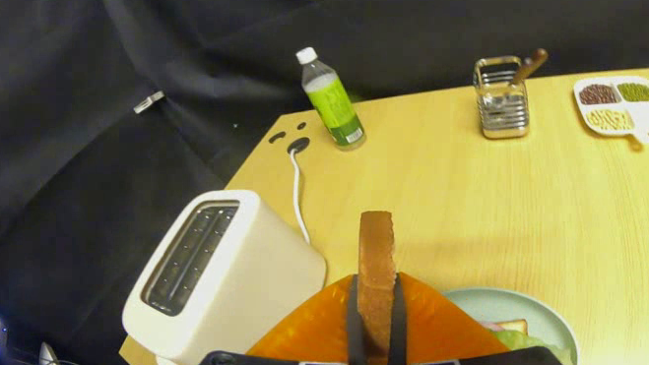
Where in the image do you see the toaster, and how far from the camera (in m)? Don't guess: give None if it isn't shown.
220,277, 0.22m
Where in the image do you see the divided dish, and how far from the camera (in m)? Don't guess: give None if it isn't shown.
623,105, 0.31m
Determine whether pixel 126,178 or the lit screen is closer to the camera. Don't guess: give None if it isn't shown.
None
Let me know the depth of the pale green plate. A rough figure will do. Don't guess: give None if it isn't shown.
0.22m
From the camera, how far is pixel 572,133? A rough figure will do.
0.36m
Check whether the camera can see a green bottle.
Yep
